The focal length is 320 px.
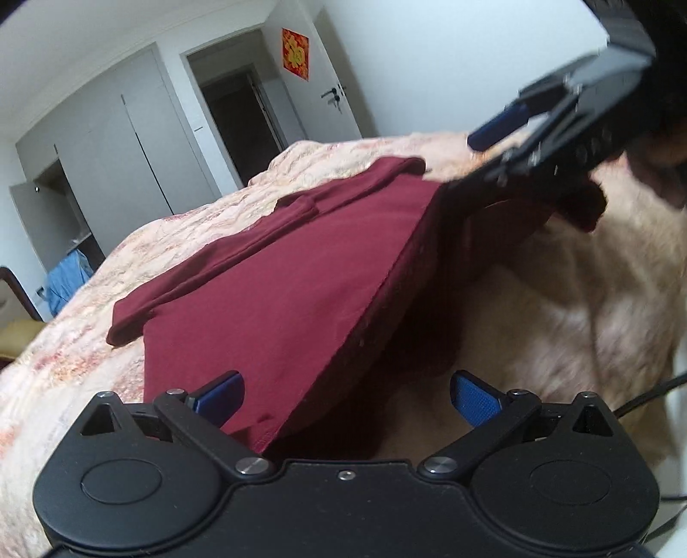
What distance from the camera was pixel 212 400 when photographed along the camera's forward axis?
10.7cm

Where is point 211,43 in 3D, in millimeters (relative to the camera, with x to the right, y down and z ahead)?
(-1270, -2368, 2116)

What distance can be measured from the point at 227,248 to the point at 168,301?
0.416 feet

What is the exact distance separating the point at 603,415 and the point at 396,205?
0.977ft

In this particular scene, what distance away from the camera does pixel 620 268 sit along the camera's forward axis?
179 millimetres

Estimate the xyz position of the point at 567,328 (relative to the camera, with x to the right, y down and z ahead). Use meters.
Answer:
(0.137, 0.020, 0.164)

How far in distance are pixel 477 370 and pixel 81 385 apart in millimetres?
404

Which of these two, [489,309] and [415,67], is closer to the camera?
[489,309]

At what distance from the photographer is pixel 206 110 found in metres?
2.408

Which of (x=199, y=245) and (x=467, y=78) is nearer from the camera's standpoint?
(x=199, y=245)

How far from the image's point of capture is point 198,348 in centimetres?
24.0

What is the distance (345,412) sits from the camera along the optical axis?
166 millimetres

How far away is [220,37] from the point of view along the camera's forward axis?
2.142m

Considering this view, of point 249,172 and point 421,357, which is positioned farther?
point 249,172

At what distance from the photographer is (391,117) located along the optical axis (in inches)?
90.95

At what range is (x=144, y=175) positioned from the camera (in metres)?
2.365

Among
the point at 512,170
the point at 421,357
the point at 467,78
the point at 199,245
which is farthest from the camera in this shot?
the point at 467,78

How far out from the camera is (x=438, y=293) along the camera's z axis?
0.660 ft

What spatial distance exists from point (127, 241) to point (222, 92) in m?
3.369

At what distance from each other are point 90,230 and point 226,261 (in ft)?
10.105

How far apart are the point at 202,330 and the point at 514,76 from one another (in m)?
1.813

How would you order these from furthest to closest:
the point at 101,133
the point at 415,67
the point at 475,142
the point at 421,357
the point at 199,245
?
the point at 101,133
the point at 415,67
the point at 199,245
the point at 475,142
the point at 421,357

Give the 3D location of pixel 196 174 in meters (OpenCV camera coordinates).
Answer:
(-1.386, -1.119, 2.581)
